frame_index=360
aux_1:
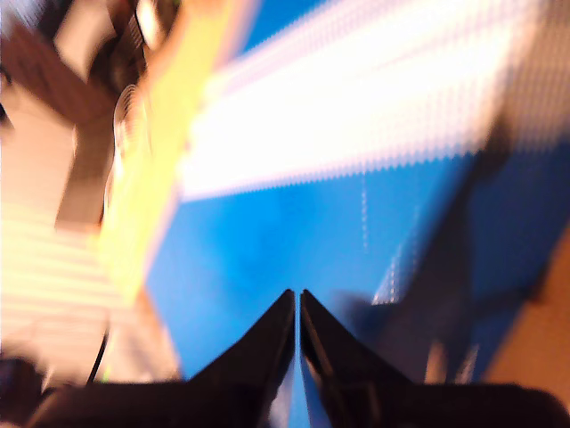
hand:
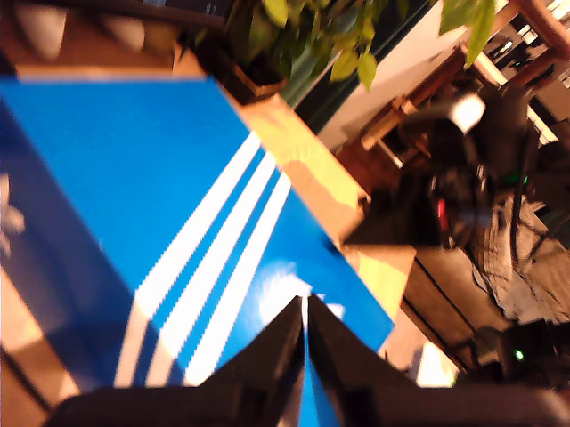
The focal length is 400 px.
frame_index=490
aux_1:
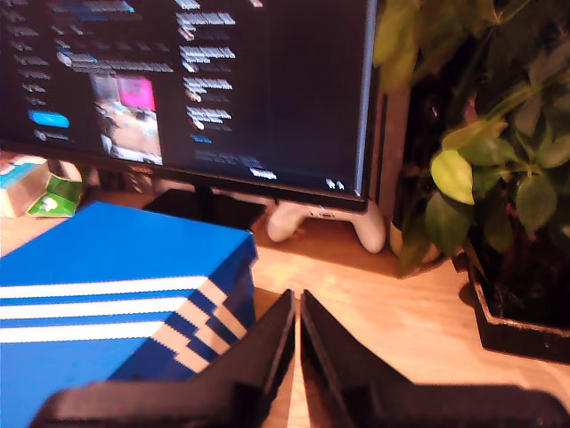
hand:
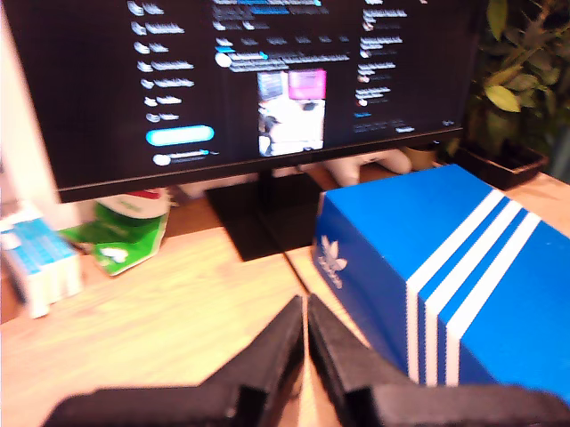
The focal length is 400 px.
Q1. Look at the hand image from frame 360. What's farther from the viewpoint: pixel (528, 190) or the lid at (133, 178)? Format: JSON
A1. {"estimate": "pixel (528, 190)"}

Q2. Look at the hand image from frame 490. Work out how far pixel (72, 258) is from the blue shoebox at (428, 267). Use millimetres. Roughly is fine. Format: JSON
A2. {"estimate_mm": 366}

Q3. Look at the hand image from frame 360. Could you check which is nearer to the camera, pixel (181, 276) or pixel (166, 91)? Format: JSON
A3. {"estimate": "pixel (181, 276)"}

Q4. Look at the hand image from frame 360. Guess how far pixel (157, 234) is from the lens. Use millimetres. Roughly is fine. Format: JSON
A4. {"estimate_mm": 252}

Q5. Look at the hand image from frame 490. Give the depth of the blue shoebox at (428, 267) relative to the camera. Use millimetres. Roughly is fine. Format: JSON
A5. {"estimate_mm": 362}

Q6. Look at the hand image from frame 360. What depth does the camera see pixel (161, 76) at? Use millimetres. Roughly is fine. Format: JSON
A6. {"estimate_mm": 551}

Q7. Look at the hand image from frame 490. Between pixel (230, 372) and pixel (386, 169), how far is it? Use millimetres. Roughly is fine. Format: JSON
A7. {"estimate_mm": 716}

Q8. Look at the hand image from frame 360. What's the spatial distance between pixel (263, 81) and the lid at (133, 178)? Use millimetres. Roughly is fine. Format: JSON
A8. {"estimate_mm": 502}

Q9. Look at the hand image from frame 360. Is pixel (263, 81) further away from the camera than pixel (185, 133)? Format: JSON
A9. {"estimate": true}

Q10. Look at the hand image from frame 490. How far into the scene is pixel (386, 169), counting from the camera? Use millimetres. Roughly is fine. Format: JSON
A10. {"estimate_mm": 763}

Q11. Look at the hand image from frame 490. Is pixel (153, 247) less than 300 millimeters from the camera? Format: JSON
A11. {"estimate": false}

